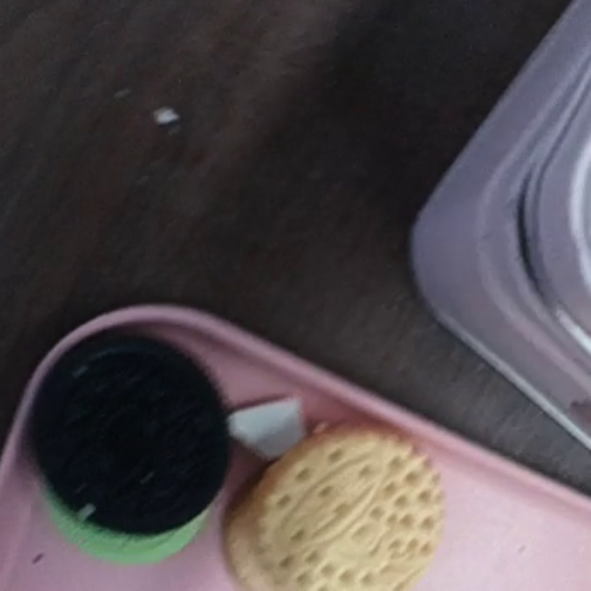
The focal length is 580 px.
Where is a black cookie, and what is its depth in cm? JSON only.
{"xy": [128, 434], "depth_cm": 11.7}
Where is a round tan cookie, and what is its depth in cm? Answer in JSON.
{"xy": [333, 520], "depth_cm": 12.7}
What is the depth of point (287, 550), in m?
0.125
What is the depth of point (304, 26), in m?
0.137
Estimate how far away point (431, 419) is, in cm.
14.9
